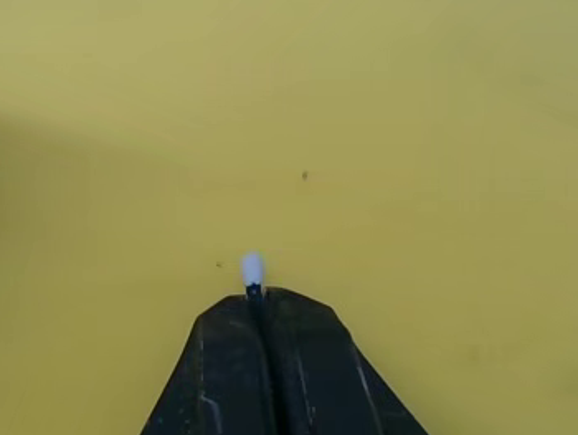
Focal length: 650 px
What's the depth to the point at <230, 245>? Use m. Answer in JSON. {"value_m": 0.117}
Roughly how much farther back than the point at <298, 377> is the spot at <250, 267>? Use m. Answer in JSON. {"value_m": 0.040}
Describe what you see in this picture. A black two-fingered gripper pinches a small white-tipped object above a plain yellow surface with a couple of tiny dark specks.
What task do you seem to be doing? I seem to be moving or placing a small white-tipped object over a yellow surface.
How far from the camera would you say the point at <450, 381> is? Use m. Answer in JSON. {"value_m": 0.102}
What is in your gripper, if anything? A small object with a white, rounded tip
